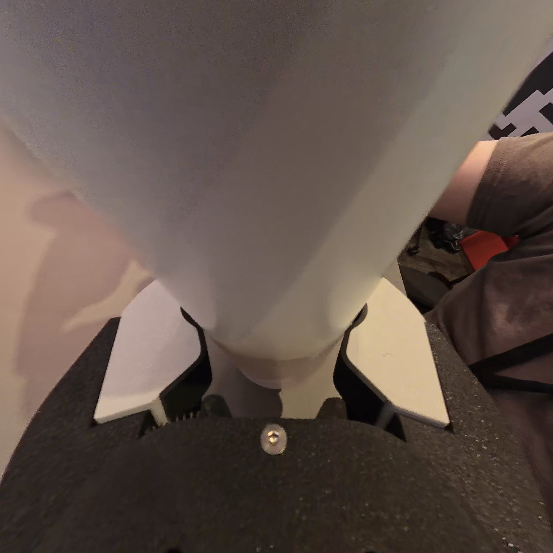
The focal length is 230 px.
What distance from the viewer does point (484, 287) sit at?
319mm

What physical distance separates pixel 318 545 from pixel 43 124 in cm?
7.5

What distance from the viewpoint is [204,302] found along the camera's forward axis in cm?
6.2

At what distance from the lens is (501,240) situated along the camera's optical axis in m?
1.74

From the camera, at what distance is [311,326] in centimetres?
7.0

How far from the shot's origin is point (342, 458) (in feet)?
0.15

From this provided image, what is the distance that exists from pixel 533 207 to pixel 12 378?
488 mm

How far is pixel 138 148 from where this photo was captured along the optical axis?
0.104 feet

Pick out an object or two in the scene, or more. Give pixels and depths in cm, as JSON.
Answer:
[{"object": "white bottle", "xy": [254, 149], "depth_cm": 3.1}]

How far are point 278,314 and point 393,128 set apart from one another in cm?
4.5

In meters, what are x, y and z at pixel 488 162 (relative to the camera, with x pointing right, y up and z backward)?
(0.256, 0.137, -0.280)

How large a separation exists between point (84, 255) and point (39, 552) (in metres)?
0.19

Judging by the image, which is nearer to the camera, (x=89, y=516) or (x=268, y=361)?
(x=89, y=516)

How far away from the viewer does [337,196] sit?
37 mm

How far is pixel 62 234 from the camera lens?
0.590 feet

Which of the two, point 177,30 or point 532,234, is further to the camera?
point 532,234

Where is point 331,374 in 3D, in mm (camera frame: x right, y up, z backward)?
(52, -93, -221)

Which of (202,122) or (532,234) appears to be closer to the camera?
(202,122)
